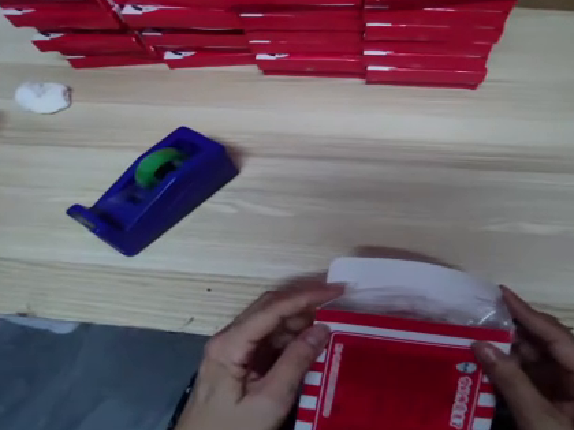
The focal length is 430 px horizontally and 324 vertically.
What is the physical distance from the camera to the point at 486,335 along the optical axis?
29.4 cm

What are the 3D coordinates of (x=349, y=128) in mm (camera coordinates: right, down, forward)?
(70, -130, 471)

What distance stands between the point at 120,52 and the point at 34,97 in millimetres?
125

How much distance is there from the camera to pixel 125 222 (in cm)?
39.0

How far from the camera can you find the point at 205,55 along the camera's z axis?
516 mm

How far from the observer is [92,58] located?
0.55 m

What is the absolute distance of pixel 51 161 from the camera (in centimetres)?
49.6

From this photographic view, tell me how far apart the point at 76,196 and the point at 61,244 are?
2.75 inches

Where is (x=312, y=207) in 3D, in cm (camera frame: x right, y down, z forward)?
(2.5, -1.1, 42.3)

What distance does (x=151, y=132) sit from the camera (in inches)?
19.84

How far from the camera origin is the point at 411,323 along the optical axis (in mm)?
300

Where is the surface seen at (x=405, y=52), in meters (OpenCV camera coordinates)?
(0.123, -0.224, 0.415)

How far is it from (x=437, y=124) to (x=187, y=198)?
11.28 inches

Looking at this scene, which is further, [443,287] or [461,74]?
[461,74]

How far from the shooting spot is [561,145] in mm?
432

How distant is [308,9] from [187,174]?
0.791 ft

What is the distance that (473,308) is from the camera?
0.988 feet

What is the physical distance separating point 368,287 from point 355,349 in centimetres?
5.3

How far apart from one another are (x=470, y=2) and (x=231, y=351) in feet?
1.33
